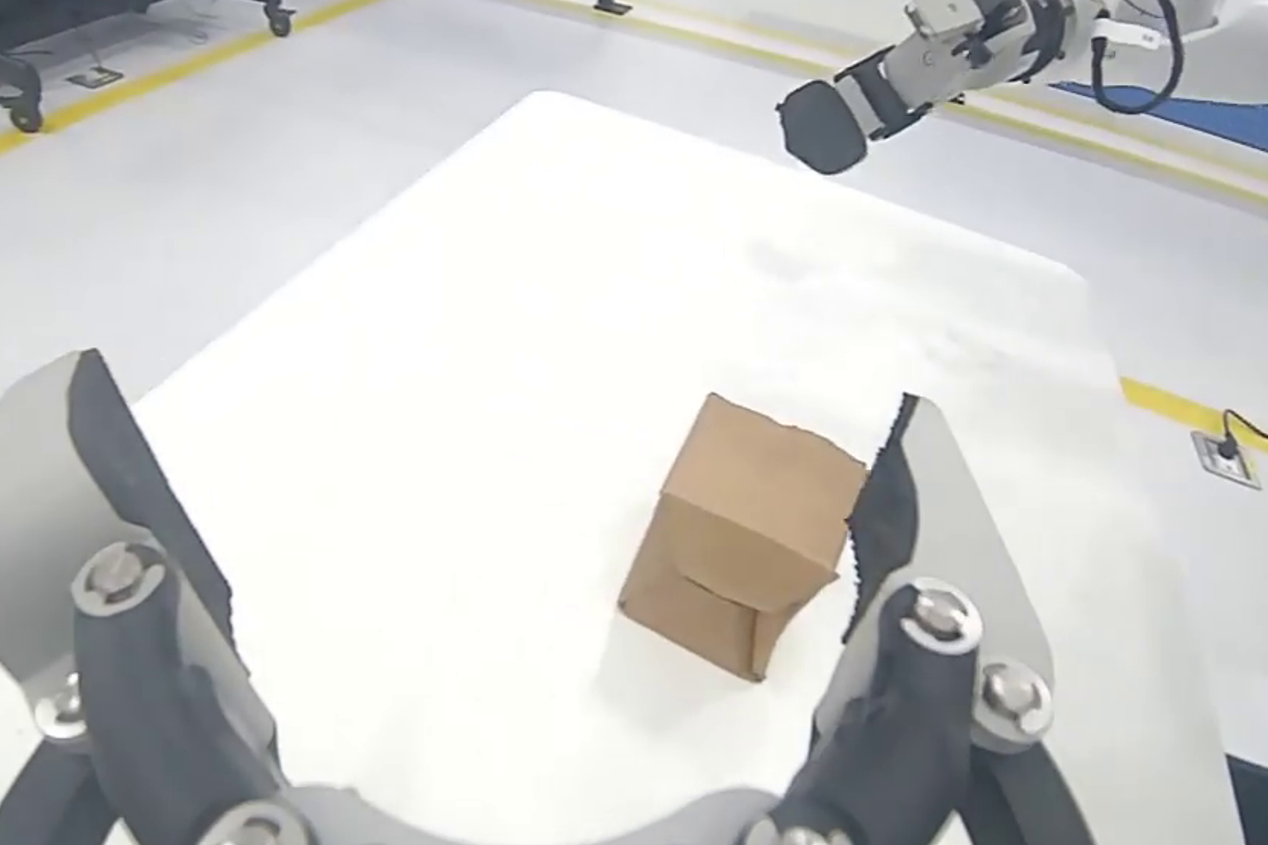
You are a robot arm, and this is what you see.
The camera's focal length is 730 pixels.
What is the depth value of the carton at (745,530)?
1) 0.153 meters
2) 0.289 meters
2
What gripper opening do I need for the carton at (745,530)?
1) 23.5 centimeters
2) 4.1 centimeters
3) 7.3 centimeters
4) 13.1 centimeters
3
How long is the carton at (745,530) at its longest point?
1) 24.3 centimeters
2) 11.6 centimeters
2
